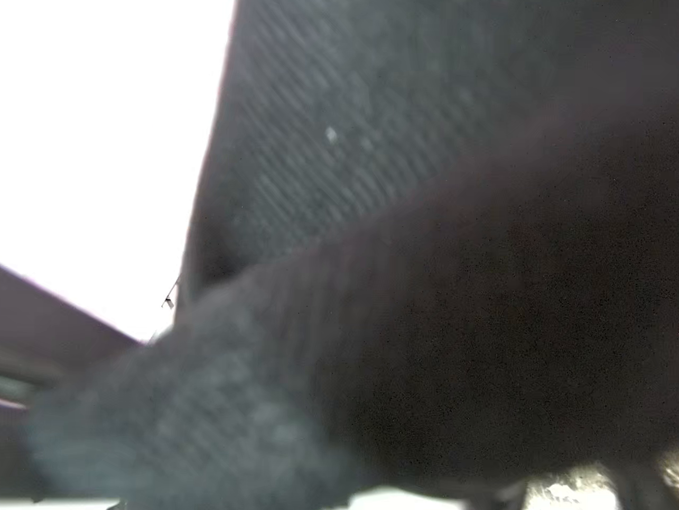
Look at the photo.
how far away is the point at (110, 263) from the camera in this shot
(Unit: cm) Format: JSON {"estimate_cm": 47.9}
whats closer to the camera the point at (147, 207) or the point at (149, 44)
Format: JSON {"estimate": "point at (149, 44)"}
What is the distance between the point at (107, 197) and the point at (149, 44), measured point to point (cm)? Format: JSON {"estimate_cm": 17.2}
Which sits further from the lens, the point at (54, 267) or the point at (36, 71)? Format: JSON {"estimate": "point at (54, 267)"}
Please tell me the depth of the point at (117, 308) as seen from the camera. (Unit: cm) Format: JSON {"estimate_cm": 51.0}
the depth at the point at (107, 197) (cm)? Format: JSON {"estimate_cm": 44.5}
